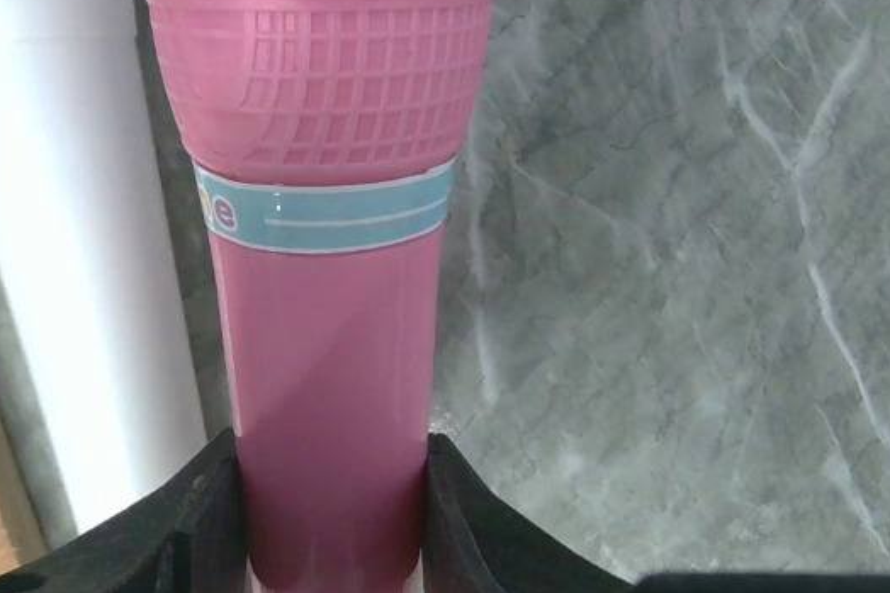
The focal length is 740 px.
A crop window is centered on the pink microphone located at (318, 39). To re-center it on the white tube located at (24, 7), which way should it slide, right or left?
Answer: left
If a robot misplaced the pink microphone located at (318, 39) onto the white tube located at (24, 7)'s location, which direction in the image fixes it, right or left?
Answer: right
